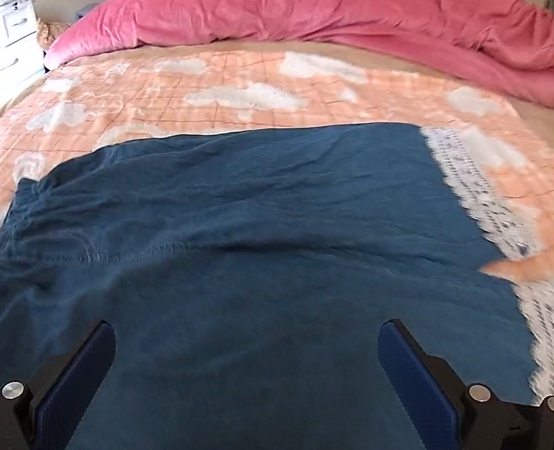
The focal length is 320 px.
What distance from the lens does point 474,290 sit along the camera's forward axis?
0.198 meters

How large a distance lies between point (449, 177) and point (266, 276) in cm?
23.6

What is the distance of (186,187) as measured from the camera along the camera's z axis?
27.2 centimetres

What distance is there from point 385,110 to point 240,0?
0.549 m

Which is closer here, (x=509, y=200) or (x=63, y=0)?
(x=509, y=200)

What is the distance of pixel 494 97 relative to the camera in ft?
1.644

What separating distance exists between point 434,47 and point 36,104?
2.900 ft

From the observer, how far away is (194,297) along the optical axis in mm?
195

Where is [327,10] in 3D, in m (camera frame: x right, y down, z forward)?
(0.140, -0.531, 0.668)

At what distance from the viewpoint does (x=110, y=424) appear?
0.137 metres

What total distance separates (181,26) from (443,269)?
81.8cm

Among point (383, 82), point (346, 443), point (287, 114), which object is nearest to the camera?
point (346, 443)

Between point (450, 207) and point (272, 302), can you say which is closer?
point (272, 302)

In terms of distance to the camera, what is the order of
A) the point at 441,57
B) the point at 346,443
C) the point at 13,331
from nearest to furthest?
the point at 346,443, the point at 13,331, the point at 441,57

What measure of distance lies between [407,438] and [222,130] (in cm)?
35.6

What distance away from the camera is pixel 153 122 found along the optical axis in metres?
0.393

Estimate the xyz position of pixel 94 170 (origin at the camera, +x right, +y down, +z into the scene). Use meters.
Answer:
(-0.177, -0.055, 0.276)

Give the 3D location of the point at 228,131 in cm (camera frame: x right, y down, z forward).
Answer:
(-5.6, -11.2, 37.0)

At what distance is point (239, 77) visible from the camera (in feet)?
1.642

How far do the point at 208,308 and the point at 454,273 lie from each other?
0.581ft

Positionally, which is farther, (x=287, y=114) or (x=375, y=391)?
(x=287, y=114)

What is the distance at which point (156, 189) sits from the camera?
0.876 feet

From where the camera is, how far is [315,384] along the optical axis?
6.28 inches
